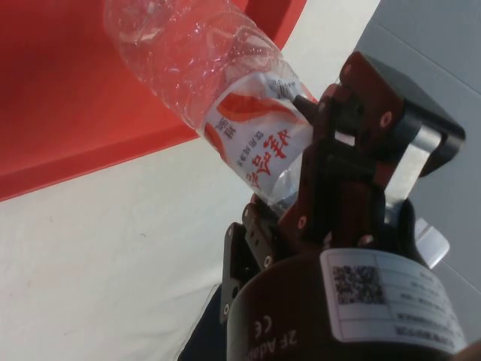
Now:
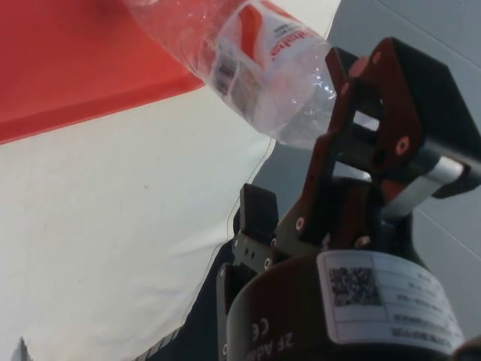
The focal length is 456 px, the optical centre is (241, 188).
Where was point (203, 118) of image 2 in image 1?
[200, 163]
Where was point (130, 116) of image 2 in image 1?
[119, 170]
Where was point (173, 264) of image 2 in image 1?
[166, 307]
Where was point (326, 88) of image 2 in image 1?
hidden
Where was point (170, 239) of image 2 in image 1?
[164, 284]
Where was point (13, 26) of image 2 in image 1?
out of view
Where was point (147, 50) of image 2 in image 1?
[139, 101]
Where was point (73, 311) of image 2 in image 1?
out of view
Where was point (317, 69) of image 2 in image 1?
hidden
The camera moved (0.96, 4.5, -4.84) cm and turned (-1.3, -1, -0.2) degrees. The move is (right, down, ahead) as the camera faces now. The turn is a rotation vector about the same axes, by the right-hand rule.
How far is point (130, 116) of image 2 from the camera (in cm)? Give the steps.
Same point in image 1: (119, 170)
Lens distortion: small
With the camera's turn undone = (119, 170) rotated by (1.3, 1, 0.2) degrees = (127, 159)
Parallax in y = 159 − 116 = 43 px
Pixels from centre = 159 − 188 = -29 px
Depth = (focal length × move down − pixels from centre × move ahead) ÷ parallax = (456 × 4.5 − (-29) × (-4.84)) ÷ 43 = (2052 − 140.36) ÷ 43 = 1911.64 ÷ 43 = 44.5 cm
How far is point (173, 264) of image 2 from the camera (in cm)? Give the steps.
Same point in image 1: (166, 307)
Lens distortion: small
With the camera's turn undone = (166, 307) rotated by (1.3, 1, 0.2) degrees = (174, 295)
Parallax in y = 295 − 264 = 31 px
Pixels from centre = 295 − 188 = 107 px
Depth = (focal length × move down − pixels from centre × move ahead) ÷ parallax = (456 × 4.5 − 107 × (-4.84)) ÷ 31 = (2052 − (-517.88)) ÷ 31 = 2569.88 ÷ 31 = 82.9 cm
